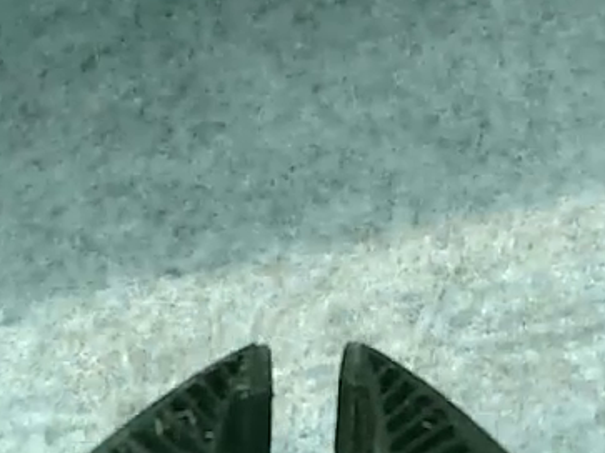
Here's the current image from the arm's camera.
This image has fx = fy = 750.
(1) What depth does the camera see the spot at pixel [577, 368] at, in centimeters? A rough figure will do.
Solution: 18 cm.
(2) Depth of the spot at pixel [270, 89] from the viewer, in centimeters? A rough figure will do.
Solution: Its depth is about 21 cm.
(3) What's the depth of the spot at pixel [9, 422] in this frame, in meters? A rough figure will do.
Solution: It's about 0.19 m away.
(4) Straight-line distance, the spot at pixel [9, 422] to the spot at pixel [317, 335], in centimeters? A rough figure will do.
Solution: roughly 8 cm
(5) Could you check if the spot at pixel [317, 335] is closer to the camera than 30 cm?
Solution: yes
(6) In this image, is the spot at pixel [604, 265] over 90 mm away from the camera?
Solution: yes
